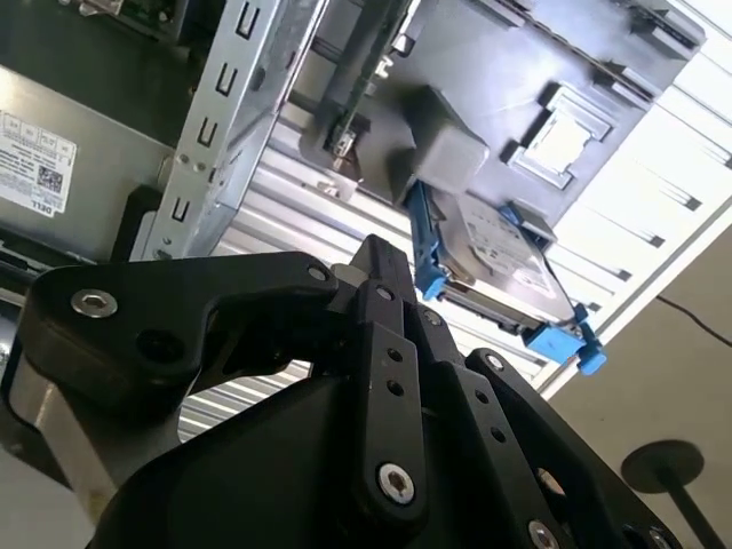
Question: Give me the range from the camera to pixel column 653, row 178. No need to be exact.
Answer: 36 cm

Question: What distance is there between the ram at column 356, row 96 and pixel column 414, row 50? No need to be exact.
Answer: 8 cm

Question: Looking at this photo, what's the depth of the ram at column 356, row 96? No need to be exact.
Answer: 26 cm

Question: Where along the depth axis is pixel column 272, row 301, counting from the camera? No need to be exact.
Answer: 10 cm

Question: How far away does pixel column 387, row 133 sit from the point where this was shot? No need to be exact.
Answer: 34 cm

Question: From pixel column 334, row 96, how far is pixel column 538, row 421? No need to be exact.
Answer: 29 cm

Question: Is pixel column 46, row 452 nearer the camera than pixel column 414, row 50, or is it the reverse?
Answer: Pixel column 46, row 452

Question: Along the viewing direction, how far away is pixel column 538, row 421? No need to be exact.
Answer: 10 cm

